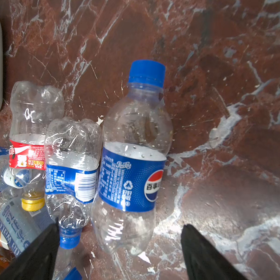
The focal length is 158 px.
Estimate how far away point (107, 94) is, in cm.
19.3
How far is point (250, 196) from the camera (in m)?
0.13
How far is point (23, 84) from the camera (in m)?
0.18
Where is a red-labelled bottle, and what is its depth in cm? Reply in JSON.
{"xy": [30, 145], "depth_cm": 18.7}
